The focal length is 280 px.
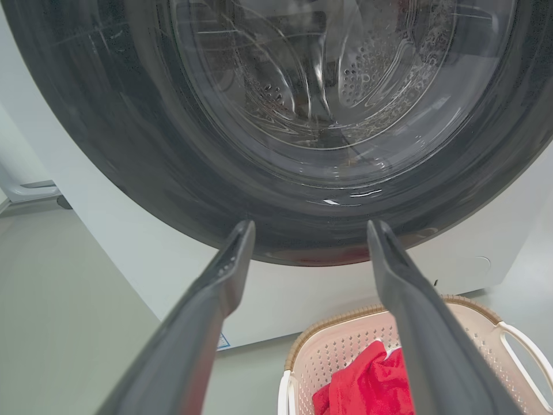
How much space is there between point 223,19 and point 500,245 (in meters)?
0.470

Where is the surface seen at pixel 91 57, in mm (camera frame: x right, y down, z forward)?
(-129, -105, 209)

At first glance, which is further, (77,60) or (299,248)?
(299,248)

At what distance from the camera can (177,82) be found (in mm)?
237

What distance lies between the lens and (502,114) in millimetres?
274

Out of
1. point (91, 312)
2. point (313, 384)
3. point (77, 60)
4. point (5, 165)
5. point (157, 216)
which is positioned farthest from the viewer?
point (5, 165)

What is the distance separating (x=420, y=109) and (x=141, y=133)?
287 millimetres

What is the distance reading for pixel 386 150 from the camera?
31.1 centimetres

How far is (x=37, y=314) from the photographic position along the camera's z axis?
672 millimetres

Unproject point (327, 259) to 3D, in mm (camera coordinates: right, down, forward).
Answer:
(62, 62, 327)

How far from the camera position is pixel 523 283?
54.7 cm

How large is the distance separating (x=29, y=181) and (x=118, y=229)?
3.474 feet

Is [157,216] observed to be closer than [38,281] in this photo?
Yes

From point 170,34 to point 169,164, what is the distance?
10.1cm

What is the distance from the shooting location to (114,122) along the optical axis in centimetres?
23.5

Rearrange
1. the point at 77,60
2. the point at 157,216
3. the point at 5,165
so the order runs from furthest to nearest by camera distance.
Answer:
the point at 5,165, the point at 157,216, the point at 77,60

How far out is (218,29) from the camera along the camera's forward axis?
0.781ft

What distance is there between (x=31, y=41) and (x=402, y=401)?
0.496 metres

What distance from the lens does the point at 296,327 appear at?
0.457 meters

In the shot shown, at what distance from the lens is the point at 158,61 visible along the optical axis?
0.225 m

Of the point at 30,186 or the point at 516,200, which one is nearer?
the point at 516,200

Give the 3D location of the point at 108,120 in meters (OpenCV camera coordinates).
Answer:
(-0.131, -0.068, 0.233)

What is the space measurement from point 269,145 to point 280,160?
0.061 ft
